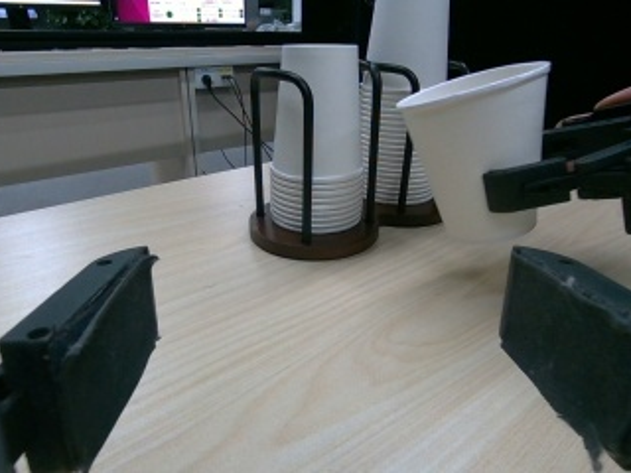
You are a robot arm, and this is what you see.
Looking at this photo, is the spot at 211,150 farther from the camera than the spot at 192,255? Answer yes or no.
Yes.
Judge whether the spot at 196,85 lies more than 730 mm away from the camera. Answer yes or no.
Yes.
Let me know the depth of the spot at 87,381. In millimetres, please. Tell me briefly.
Its depth is about 66 mm.
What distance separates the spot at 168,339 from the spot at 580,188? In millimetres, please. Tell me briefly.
Close to 227 mm.
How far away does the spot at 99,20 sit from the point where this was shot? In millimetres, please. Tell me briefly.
Approximately 1710 mm.
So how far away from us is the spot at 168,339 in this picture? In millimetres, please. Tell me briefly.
Maybe 228 mm.
